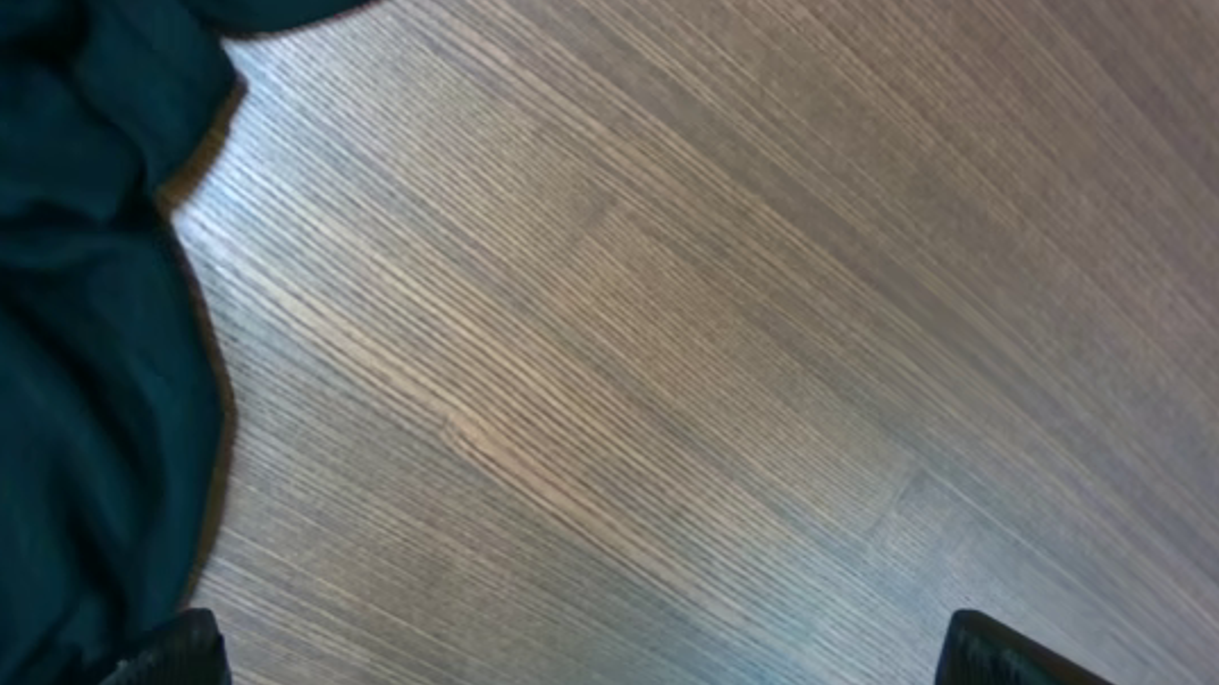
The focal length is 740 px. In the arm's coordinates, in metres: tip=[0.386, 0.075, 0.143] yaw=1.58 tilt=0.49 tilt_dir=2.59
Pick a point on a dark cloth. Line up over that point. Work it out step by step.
Dark cloth: at (51, 80)
Spot straight below the gripper: (458, 465)
Offset right in the picture ≈ -0.108 m
Offset up in the picture ≈ 0.108 m
Picture right, in the arm's axes = (cos(yaw), sin(yaw)) = (cos(1.58), sin(1.58)) = (-0.009, 1.000)
Picture up, in the arm's axes = (-sin(yaw), cos(yaw)) = (-1.000, -0.009)
Move = offset right · picture right + offset up · picture up = -0.108 · (-0.009, 1.000) + 0.108 · (-1.000, -0.009) = (-0.107, -0.109) m
Target = tip + move = (0.386, 0.075) + (-0.107, -0.109) = (0.279, -0.034) m
Length of the move = √((-0.107)² + (-0.109)²) = 0.153 m
Lined up before the move (within 0.02 m)? 0.153 ≥ 0.02, so no
